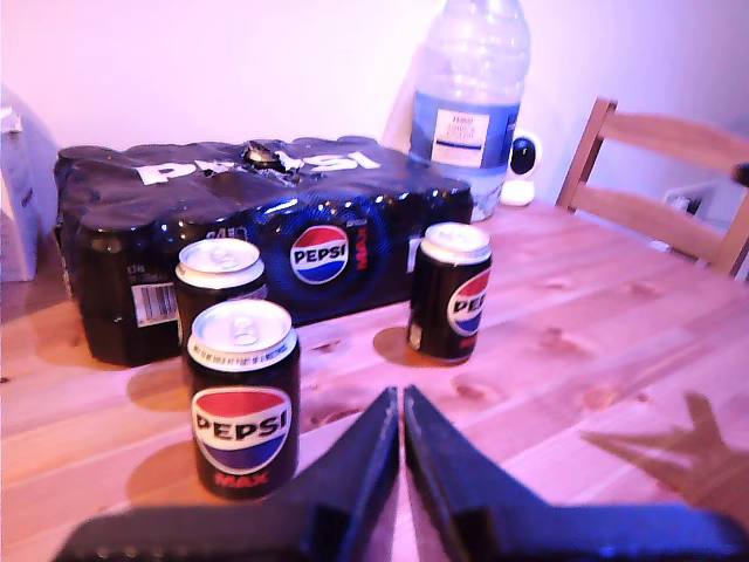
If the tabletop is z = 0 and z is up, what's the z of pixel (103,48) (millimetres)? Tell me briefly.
Its height is 214 millimetres.
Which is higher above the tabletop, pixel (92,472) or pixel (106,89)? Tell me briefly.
Pixel (106,89) is higher.
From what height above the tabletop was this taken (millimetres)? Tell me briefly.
It's 277 millimetres up.
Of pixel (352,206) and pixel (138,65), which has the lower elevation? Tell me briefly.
Pixel (352,206) is lower.
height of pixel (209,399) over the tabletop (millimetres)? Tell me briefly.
Its height is 83 millimetres.
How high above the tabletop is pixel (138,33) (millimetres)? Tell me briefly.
Its height is 230 millimetres.
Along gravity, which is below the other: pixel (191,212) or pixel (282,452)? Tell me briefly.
It's pixel (282,452).
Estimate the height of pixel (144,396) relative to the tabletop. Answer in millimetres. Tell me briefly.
It's 0 millimetres up.
